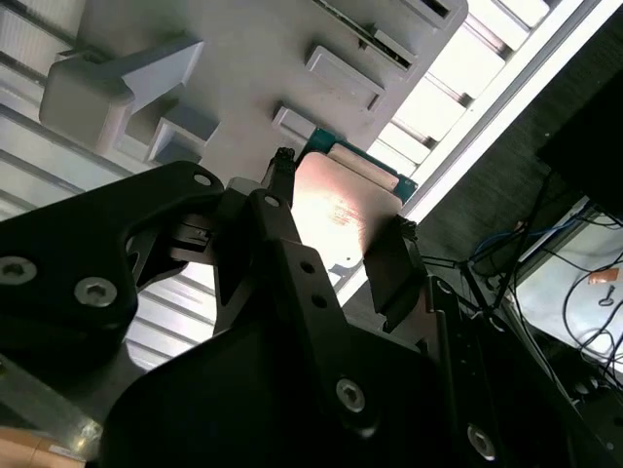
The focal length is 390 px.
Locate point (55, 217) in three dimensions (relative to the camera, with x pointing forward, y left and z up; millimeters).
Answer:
(73, 48, 3)

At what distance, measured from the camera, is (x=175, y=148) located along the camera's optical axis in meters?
0.297

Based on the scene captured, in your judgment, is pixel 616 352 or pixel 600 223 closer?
pixel 600 223

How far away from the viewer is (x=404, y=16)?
251 millimetres

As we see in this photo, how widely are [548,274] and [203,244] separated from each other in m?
1.417

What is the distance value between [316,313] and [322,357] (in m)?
0.011

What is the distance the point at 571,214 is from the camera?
3.302ft

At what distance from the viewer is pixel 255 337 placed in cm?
7.4

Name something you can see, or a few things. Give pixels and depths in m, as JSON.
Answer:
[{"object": "cpu", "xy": [336, 206], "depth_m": 0.149}, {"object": "grey parts fixture", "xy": [244, 78], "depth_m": 0.276}]

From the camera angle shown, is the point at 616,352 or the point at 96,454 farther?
the point at 616,352

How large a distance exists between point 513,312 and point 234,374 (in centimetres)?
123.0

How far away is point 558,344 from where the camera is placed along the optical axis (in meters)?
1.542

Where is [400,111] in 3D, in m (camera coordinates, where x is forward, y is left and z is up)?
(0.292, -0.069, 0.091)

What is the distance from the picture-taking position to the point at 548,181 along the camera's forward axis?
4.020 feet

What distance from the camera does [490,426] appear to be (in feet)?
0.231

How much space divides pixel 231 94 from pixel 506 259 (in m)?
1.309

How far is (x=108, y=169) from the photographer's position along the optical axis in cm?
32.5

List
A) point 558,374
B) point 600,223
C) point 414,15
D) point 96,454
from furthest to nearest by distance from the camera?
point 558,374
point 600,223
point 414,15
point 96,454
